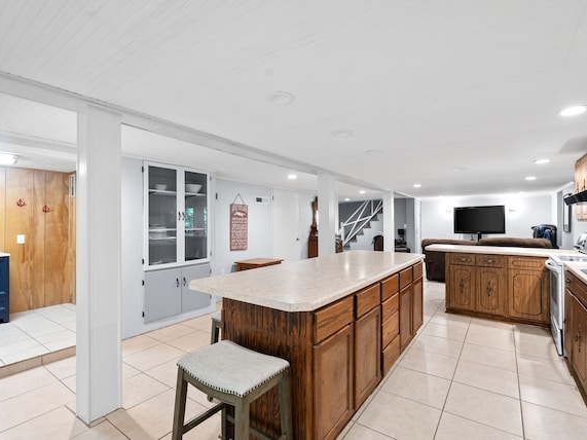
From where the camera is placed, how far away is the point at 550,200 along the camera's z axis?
28.3 feet

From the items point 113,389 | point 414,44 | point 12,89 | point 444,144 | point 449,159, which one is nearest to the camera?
point 414,44

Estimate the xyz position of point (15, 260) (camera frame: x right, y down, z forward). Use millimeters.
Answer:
(-3743, 550, 4247)

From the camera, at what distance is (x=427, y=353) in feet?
9.68

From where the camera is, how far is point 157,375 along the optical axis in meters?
2.70

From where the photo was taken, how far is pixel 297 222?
738 cm

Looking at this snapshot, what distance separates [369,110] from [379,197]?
789cm

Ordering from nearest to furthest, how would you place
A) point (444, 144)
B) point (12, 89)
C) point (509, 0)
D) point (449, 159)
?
point (509, 0) → point (12, 89) → point (444, 144) → point (449, 159)

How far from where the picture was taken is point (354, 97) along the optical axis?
6.59 feet

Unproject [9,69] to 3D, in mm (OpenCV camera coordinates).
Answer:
(-1526, -812, 1695)

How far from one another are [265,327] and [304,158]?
2.61m

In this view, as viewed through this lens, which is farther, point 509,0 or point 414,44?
point 414,44

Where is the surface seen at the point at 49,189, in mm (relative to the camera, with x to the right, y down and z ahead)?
(-3511, -437, 4519)

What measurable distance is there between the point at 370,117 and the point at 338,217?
34.0 ft

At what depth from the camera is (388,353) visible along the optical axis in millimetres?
2435

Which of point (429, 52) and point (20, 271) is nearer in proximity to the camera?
point (429, 52)

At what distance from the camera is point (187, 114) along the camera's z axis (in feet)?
7.67

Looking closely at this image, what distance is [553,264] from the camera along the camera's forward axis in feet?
9.55

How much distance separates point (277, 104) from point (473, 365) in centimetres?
281

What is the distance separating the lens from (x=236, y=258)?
5712mm

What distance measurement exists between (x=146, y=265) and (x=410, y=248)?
8.74 metres

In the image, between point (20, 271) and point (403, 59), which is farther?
point (20, 271)

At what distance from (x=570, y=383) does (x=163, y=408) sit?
311cm
